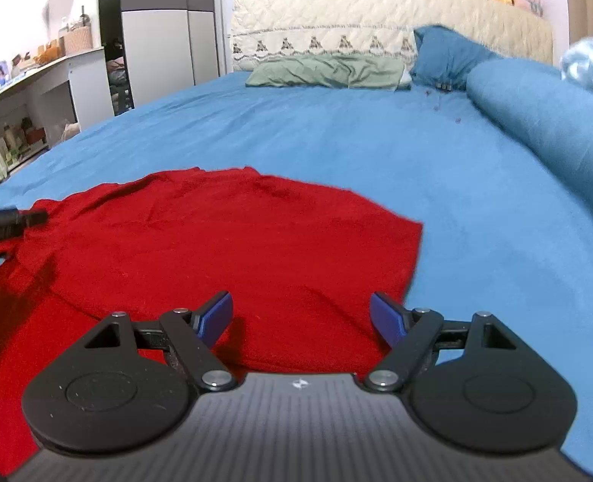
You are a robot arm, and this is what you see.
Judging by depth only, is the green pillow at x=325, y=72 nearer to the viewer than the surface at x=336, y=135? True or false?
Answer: False.
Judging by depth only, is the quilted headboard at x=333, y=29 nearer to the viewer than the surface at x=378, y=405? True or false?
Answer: False.
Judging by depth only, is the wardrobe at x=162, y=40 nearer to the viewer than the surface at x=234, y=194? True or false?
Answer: False.
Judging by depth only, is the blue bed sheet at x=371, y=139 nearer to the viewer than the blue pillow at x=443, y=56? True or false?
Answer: True.
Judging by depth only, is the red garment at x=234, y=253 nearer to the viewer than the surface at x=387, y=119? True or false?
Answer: True.
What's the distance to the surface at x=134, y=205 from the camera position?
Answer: About 29.4 cm.
